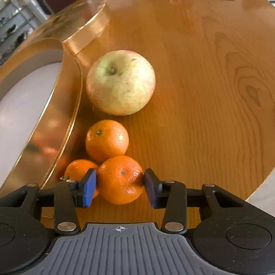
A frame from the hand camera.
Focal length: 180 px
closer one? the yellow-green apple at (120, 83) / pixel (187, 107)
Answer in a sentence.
In the comparison between the yellow-green apple at (120, 83) and pixel (187, 107), the closer to the camera is the yellow-green apple at (120, 83).
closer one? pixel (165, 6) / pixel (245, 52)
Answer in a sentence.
In the comparison between pixel (165, 6) and pixel (245, 52), the closer to the camera is pixel (245, 52).
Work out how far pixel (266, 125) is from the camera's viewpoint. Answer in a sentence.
Pixel (266, 125) is at a depth of 6.3 in.
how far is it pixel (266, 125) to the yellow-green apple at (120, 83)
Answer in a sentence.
As the crow flies, pixel (266, 125) to the yellow-green apple at (120, 83) is 6.3 in.
